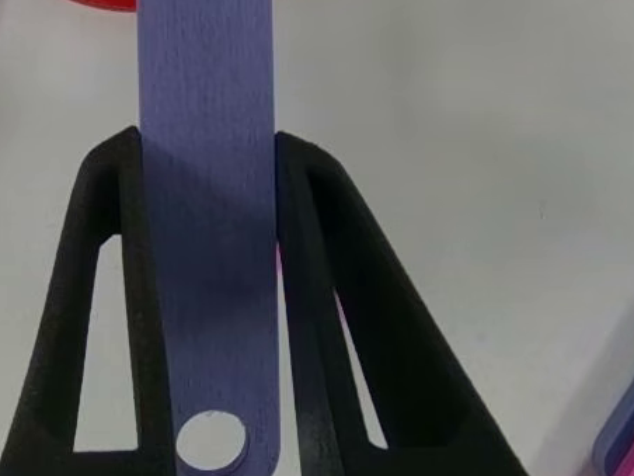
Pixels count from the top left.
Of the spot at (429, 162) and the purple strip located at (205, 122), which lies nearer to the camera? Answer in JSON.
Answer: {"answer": "purple strip located at (205, 122)"}
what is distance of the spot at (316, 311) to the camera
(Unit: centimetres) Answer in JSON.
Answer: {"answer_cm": 9.8}
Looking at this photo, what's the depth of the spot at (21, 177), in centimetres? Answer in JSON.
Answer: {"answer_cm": 16.3}
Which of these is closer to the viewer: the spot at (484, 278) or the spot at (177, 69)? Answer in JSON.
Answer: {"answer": "spot at (177, 69)"}
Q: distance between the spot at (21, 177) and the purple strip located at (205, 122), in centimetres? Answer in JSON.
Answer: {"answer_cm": 6.0}
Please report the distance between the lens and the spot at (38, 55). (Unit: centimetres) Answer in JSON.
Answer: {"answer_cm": 16.0}
